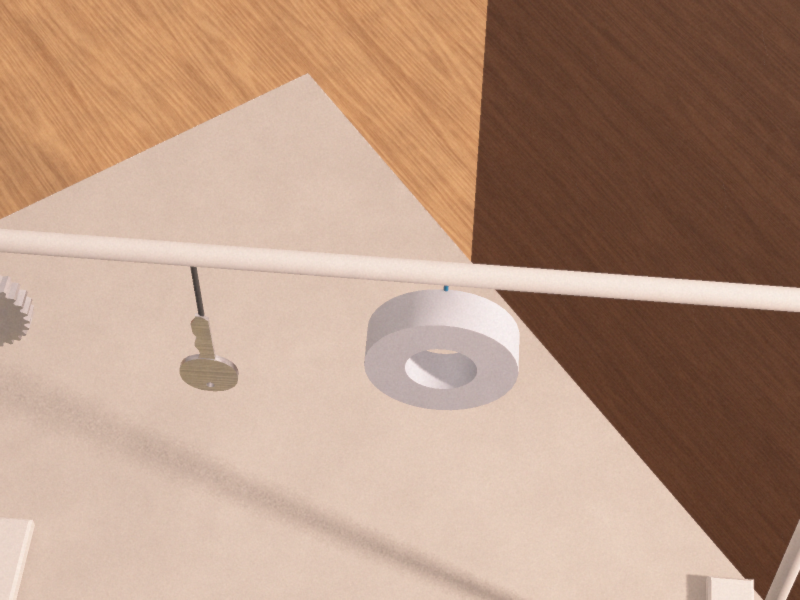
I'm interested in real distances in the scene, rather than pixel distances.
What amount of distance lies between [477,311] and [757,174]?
1.846ft

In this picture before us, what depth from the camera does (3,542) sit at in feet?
3.546

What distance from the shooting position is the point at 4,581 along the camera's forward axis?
3.492 feet

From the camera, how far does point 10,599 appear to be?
41.65 inches

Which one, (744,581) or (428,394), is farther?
(744,581)

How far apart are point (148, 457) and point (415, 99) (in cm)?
153.6

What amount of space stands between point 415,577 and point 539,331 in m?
0.635

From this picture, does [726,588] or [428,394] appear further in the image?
[726,588]

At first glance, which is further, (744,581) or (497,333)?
(744,581)

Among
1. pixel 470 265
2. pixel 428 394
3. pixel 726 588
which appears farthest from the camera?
pixel 726 588

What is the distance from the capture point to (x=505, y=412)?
3.789ft

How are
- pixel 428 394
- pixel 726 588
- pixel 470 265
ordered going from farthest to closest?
pixel 726 588
pixel 428 394
pixel 470 265

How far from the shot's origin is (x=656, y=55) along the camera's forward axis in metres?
1.243

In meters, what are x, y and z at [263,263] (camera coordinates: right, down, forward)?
(-0.058, -0.016, 0.689)

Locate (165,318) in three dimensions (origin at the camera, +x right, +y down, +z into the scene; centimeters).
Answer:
(-17.4, 1.4, 120.2)

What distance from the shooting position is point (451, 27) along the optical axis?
268.7cm

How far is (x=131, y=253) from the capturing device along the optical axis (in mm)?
692

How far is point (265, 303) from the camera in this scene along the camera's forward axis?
121.0 cm

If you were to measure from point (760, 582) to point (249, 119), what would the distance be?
0.645 metres

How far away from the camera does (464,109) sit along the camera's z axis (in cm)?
258.1

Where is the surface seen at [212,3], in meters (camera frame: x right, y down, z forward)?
(-0.315, -0.498, 2.718)

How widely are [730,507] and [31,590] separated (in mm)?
690

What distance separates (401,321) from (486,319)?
3.7cm
